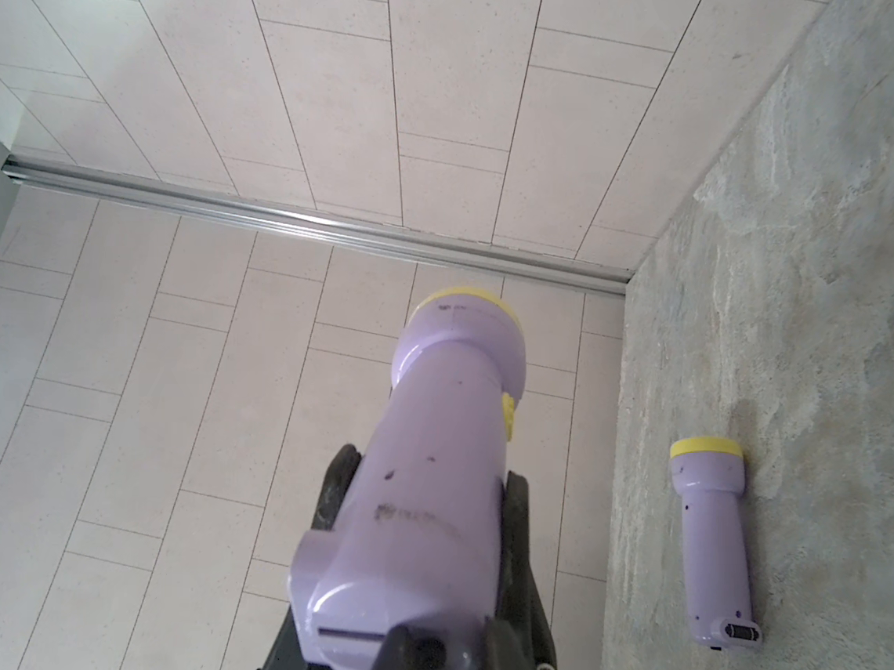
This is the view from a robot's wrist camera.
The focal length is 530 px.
Prompt: Distance and direction, both horizontal and vertical, from the gripper's aim to the small black plug near (429, 653)?
Response: left: 0.003 m and down: 0.002 m

